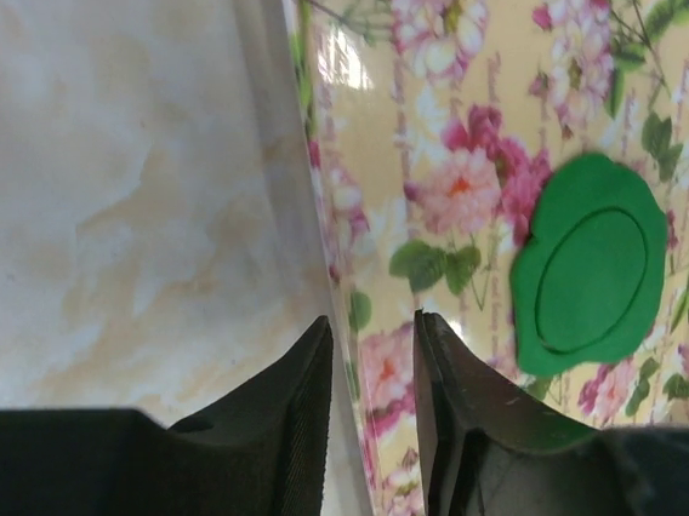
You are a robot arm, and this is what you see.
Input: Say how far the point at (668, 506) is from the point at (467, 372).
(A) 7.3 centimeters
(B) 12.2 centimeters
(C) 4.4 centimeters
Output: A
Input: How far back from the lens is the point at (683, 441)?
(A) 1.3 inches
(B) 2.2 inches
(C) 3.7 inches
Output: A
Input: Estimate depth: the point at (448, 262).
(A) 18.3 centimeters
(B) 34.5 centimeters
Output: A
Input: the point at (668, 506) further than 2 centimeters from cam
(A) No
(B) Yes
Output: B
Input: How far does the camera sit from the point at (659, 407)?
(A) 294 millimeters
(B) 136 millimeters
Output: A
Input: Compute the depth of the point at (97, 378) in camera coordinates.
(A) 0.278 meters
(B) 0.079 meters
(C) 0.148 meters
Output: C
